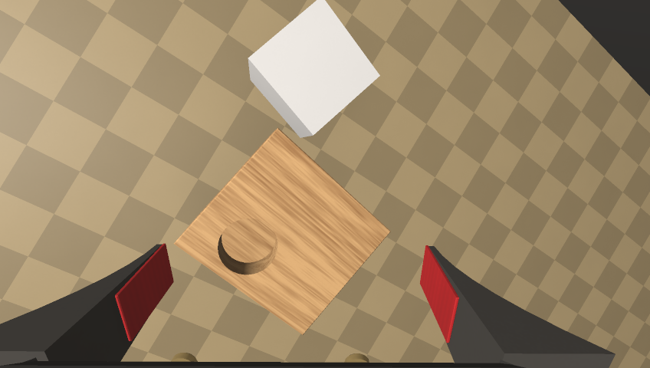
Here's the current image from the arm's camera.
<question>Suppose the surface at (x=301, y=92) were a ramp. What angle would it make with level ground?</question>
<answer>0°</answer>
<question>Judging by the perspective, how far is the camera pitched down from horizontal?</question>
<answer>75°</answer>
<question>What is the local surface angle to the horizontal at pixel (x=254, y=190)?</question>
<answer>0°</answer>
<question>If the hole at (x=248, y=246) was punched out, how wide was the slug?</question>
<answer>27 mm</answer>
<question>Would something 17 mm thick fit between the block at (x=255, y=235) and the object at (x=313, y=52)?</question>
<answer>no</answer>
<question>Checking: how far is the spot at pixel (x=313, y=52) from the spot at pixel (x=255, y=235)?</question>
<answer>95 mm</answer>
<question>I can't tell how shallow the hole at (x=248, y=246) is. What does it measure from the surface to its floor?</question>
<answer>15 mm</answer>
